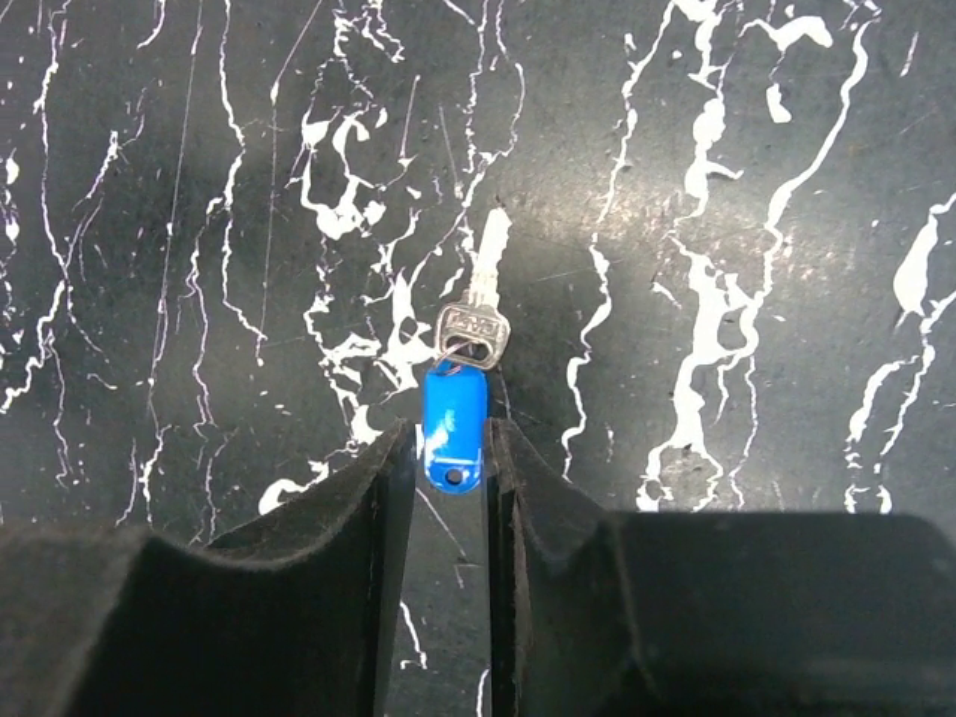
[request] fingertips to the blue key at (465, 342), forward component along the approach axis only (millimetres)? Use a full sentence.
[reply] The forward offset of the blue key at (465, 342) from the gripper's fingertips along the gripper's axis is 50 mm.
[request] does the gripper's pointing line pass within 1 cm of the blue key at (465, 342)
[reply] no
